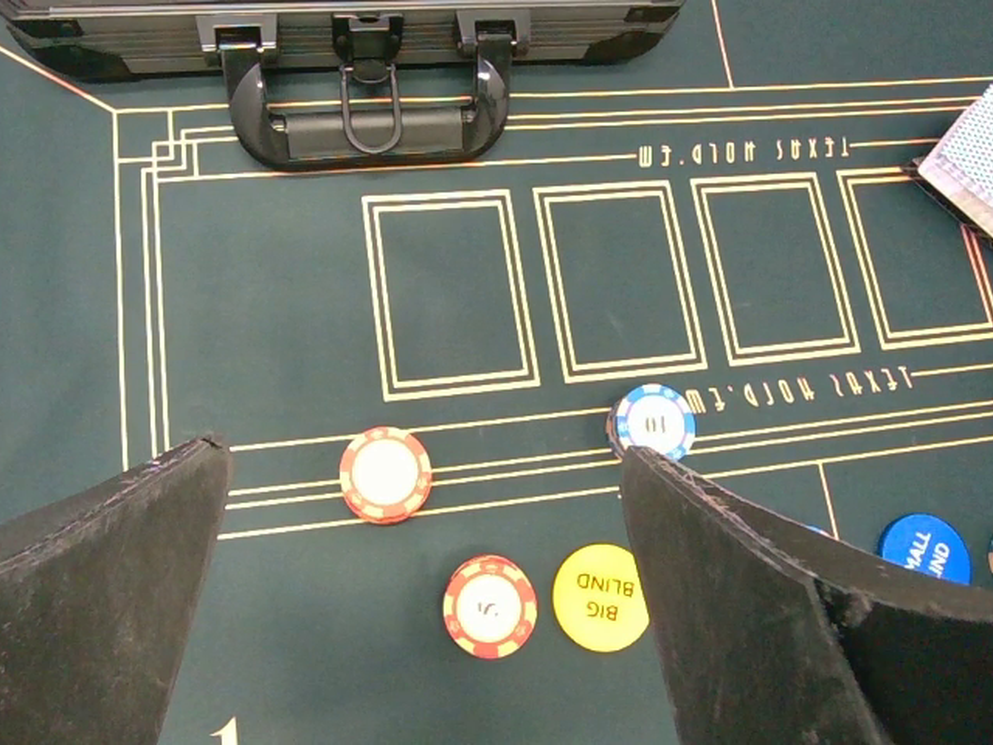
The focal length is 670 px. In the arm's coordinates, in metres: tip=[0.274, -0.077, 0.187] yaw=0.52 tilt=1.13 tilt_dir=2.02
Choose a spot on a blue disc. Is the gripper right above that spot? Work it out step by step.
Blue disc: at (920, 544)
Spot straight below the gripper: (388, 499)
Offset right in the image: about 0.273 m
Offset up in the image: about -0.018 m
Image right, in the arm's axes = (cos(yaw), sin(yaw)) = (cos(0.52), sin(0.52)) = (0.868, 0.497)
Image up, in the arm's axes = (-sin(yaw), cos(yaw)) = (-0.497, 0.868)
Move = offset right * image right + offset up * image up = 0.273 * (0.868, 0.497) + (-0.018) * (-0.497, 0.868) = (0.246, 0.120) m
New position = tip + move = (0.274, -0.077) + (0.246, 0.120) = (0.520, 0.043) m
Distance to move = sqrt(0.246^2 + 0.120^2) = 0.274 m
Lined up (within 0.02 m)? 0.274 >= 0.02, so no
